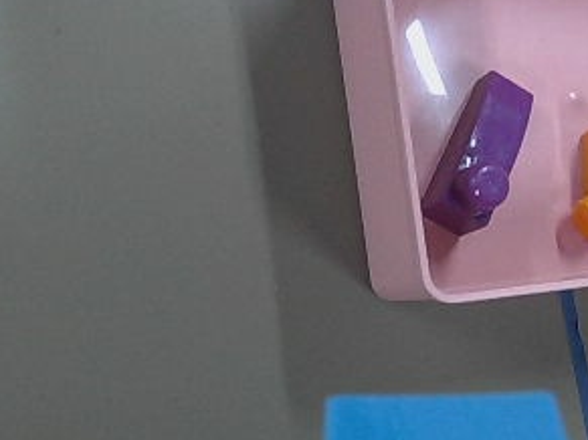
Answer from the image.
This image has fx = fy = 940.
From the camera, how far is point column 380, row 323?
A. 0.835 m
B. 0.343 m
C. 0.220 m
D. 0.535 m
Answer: D
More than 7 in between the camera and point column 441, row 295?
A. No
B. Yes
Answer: B
